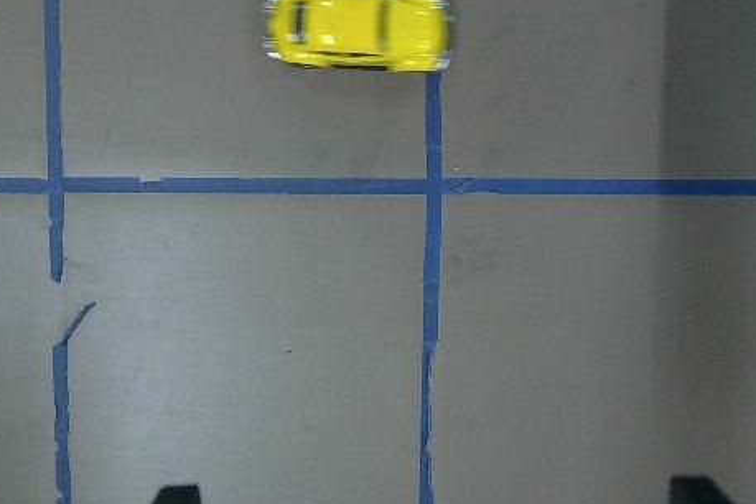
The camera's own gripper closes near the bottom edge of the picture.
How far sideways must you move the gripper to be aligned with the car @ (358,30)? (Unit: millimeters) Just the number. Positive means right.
-23
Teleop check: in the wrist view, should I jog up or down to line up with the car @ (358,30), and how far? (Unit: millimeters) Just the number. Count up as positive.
+145
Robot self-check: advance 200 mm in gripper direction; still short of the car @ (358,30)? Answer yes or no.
yes
